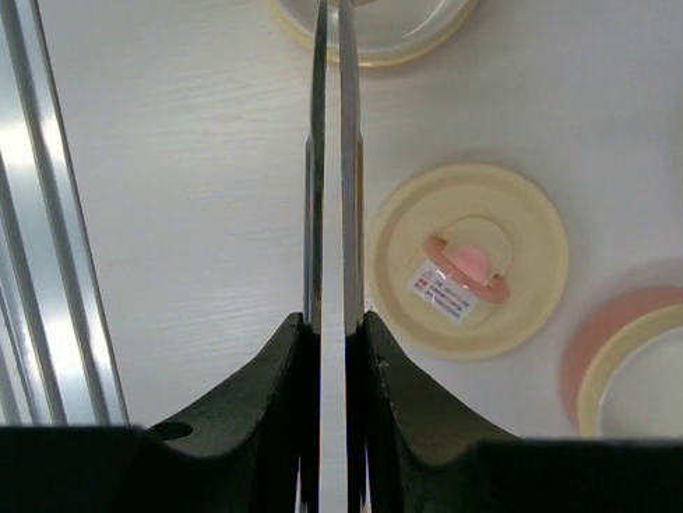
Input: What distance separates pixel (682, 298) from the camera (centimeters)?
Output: 31.4 centimeters
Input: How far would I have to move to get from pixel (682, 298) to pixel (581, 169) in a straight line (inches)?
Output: 3.7 inches
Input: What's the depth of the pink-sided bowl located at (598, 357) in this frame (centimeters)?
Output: 29.8 centimeters
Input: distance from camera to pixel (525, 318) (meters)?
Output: 0.321 meters
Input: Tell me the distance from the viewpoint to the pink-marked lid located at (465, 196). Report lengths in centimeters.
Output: 31.0 centimeters
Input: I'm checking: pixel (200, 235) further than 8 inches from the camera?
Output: yep
